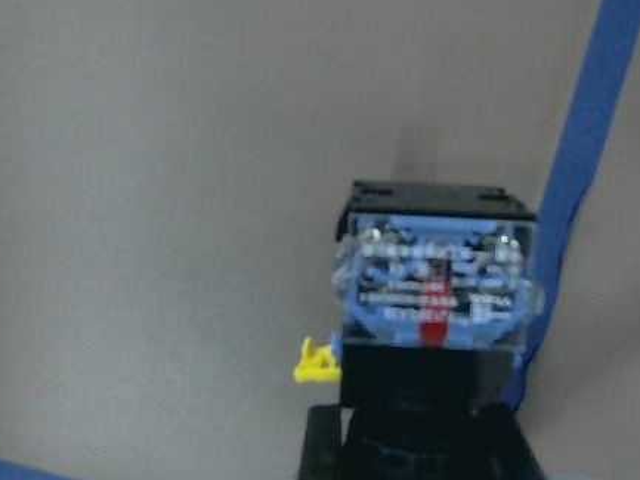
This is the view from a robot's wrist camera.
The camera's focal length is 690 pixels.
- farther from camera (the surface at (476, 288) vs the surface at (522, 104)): the surface at (522, 104)
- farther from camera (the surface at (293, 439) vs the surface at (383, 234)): the surface at (293, 439)
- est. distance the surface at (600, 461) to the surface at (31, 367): 14.1 centimeters
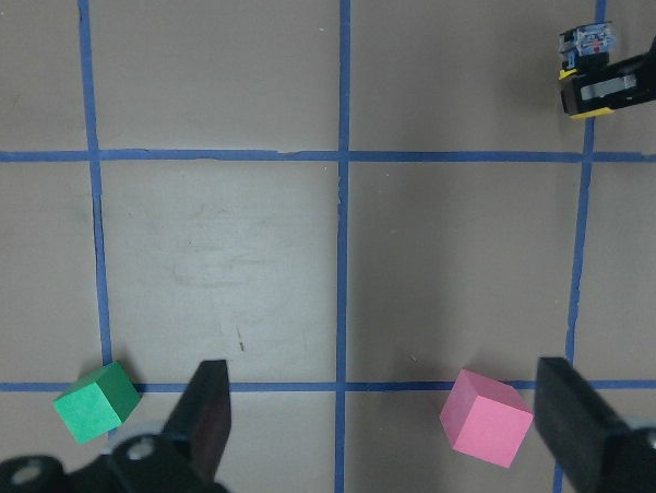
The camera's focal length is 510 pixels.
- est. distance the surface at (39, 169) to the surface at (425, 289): 39.1 centimeters
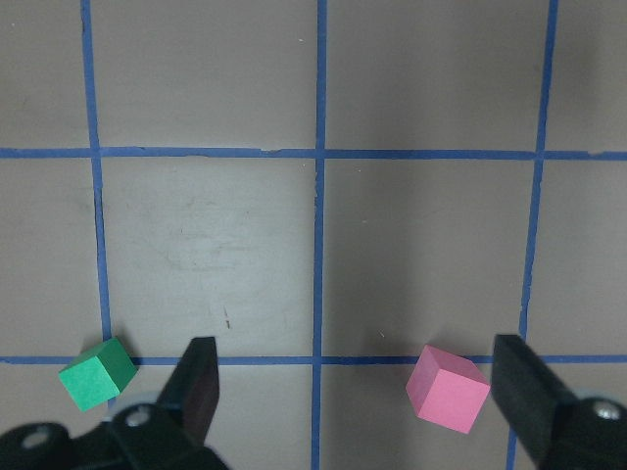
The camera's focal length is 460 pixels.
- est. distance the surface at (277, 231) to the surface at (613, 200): 37.5 centimeters
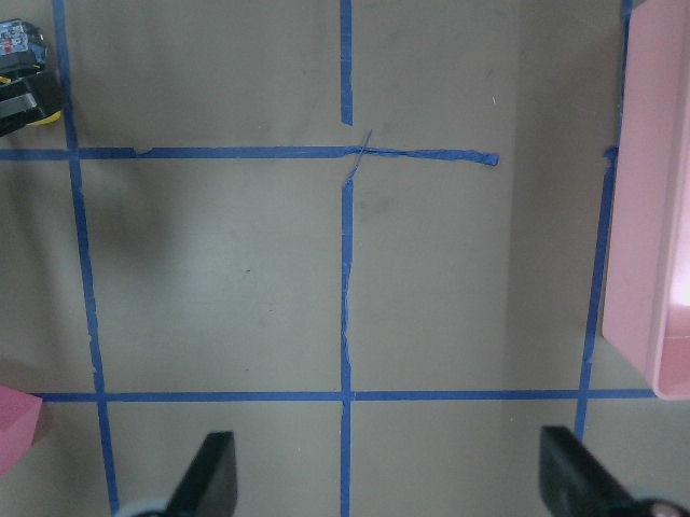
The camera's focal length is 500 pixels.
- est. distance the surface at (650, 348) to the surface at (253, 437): 36.6 centimeters
